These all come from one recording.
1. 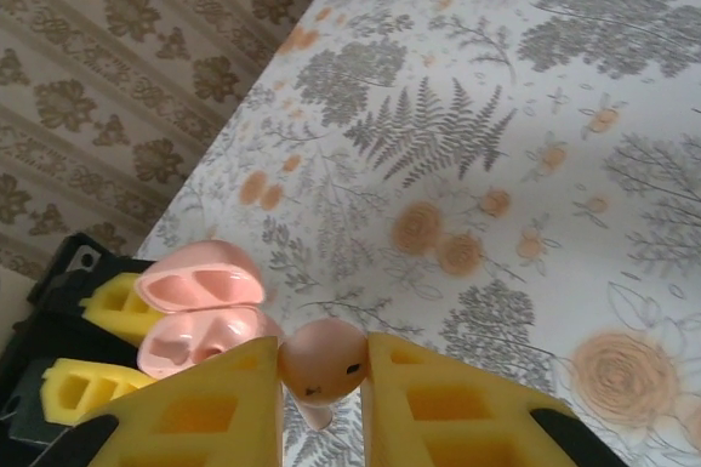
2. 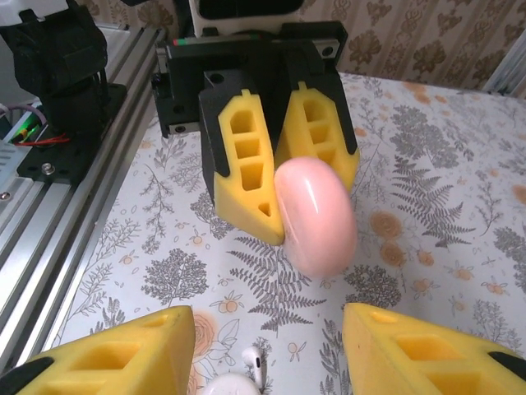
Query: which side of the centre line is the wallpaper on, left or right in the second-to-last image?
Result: left
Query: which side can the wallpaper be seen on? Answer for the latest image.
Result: right
